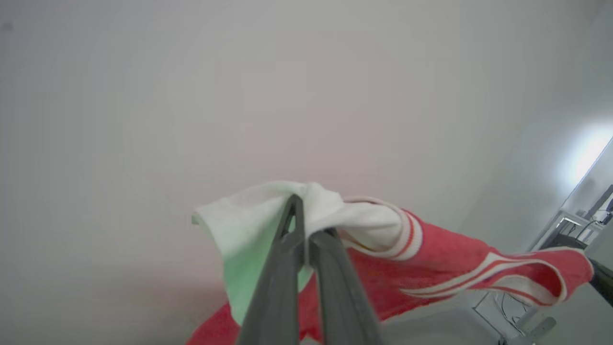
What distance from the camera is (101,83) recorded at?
22.8 cm

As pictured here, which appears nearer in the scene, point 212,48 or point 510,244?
point 212,48

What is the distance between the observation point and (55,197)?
246 mm

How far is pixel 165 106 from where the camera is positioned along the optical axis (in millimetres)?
259

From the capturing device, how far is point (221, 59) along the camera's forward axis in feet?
0.858

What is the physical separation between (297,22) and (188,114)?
6.60 inches

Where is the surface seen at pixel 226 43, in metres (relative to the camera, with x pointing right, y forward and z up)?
(-0.087, 0.259, 0.134)

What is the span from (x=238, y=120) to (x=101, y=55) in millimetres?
144

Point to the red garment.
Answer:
(430, 258)

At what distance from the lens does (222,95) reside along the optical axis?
10.79 inches

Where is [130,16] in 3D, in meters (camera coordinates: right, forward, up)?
(-0.167, 0.217, 0.143)

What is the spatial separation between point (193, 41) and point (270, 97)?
0.326ft

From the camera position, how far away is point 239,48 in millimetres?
265

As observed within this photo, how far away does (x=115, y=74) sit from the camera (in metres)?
0.229

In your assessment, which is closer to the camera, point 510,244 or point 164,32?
point 164,32

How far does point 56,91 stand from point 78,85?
0.020m

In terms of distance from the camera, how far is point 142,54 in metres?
0.233
